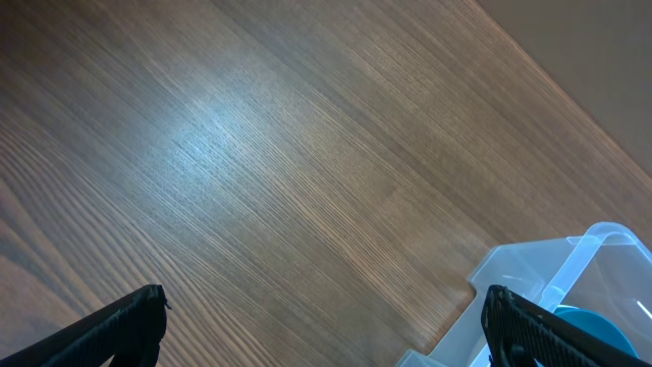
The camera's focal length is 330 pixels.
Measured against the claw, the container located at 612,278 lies right.
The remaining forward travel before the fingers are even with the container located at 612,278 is 16.8 centimetres.
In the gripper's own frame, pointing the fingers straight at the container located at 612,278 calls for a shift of 27.0 centimetres to the right and 14.4 centimetres down.
